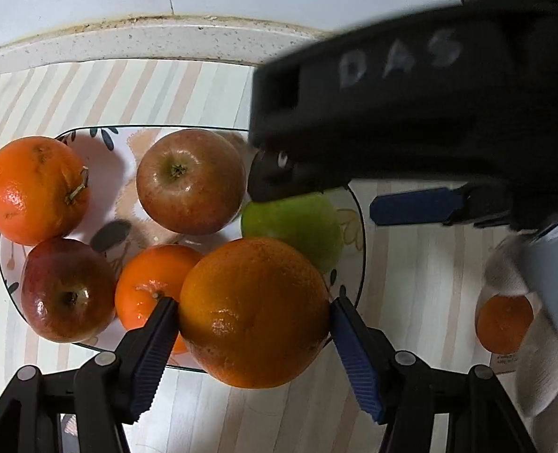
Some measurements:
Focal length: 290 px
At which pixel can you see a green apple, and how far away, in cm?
(297, 230), 14.5cm
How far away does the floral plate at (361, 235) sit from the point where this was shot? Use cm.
Roughly 17.4cm
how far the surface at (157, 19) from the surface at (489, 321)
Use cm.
Roughly 37.1cm
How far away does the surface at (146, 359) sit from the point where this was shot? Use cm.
Roughly 7.3cm
